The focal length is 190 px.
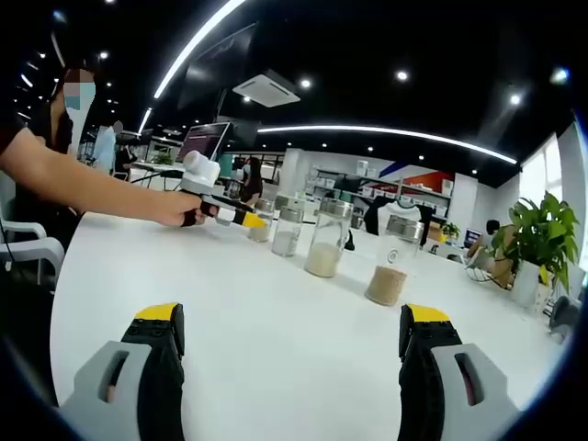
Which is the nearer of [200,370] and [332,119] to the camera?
[200,370]

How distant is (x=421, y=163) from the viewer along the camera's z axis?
4.32m

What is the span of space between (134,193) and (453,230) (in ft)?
10.72

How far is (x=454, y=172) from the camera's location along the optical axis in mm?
3651

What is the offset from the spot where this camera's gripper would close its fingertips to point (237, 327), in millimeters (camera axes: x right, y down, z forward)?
(-57, 35, 14)

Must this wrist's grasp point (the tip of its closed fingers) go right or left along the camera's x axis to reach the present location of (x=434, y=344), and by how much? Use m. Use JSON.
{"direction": "right", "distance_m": 0.050}

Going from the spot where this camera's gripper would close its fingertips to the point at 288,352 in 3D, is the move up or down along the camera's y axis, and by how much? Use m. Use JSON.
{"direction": "down", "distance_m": 0.048}

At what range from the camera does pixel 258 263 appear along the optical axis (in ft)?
0.97

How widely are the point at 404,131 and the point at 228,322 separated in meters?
4.04

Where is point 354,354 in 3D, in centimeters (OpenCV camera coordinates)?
(5.4, 11.6, 13.2)

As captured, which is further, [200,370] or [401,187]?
[401,187]

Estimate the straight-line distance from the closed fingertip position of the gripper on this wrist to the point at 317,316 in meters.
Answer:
0.08

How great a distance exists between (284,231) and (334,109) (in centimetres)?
419.3

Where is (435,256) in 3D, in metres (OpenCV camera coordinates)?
(0.715, 0.183, 0.764)

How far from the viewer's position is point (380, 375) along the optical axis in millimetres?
105

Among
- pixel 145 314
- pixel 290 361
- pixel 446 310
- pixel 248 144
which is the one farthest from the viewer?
pixel 248 144

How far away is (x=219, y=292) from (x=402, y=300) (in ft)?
0.87

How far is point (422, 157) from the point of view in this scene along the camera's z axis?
4178 millimetres

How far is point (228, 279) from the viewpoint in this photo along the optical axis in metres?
0.22

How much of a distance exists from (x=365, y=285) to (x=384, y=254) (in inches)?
3.17

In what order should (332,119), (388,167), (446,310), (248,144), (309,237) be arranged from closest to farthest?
(446,310)
(309,237)
(248,144)
(332,119)
(388,167)

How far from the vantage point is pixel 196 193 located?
0.33 metres

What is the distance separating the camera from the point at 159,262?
20.1cm

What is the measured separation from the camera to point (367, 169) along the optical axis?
16.499 ft

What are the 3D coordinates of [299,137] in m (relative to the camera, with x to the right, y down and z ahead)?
(0.233, -2.601, 5.715)

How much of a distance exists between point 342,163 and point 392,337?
5.88 metres

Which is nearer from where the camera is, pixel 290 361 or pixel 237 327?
pixel 290 361
